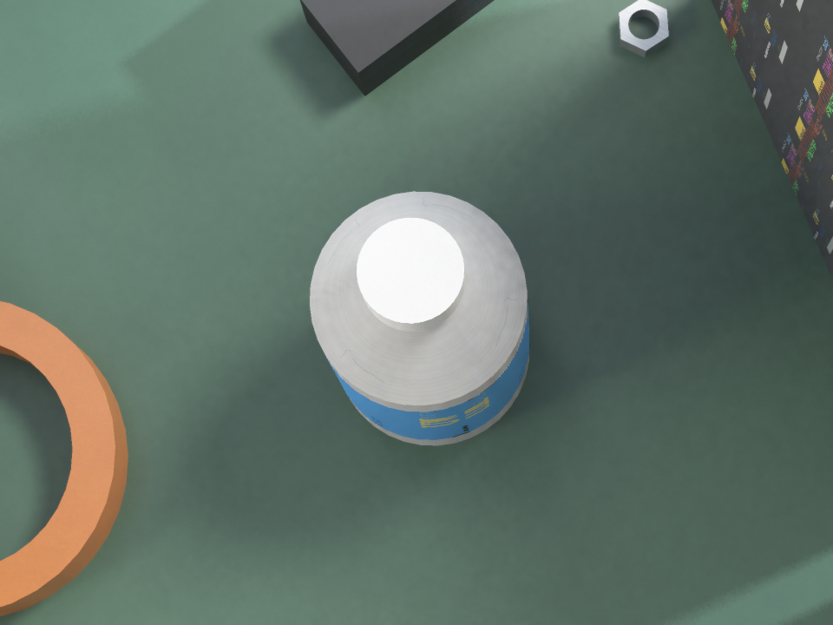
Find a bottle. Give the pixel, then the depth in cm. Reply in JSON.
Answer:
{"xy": [423, 316], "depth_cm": 66.4}

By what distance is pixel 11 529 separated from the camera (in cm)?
79.4

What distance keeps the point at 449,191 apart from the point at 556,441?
9.2 centimetres

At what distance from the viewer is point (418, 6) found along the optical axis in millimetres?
789

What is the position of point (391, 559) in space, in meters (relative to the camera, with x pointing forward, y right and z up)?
(0.785, -0.008, -0.081)

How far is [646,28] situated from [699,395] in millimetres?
127

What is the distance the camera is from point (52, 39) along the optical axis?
2.703 ft

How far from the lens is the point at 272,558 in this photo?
2.583ft

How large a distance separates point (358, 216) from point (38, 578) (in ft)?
0.538

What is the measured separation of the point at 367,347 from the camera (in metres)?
0.691

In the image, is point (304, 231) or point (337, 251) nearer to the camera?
point (337, 251)

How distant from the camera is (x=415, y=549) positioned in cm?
78.5

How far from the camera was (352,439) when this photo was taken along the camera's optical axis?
0.793m

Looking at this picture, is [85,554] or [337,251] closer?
[337,251]

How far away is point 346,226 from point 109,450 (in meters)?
0.123

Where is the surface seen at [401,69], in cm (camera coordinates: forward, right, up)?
(81.5, -0.5, 8.2)

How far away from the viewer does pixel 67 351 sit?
779 millimetres
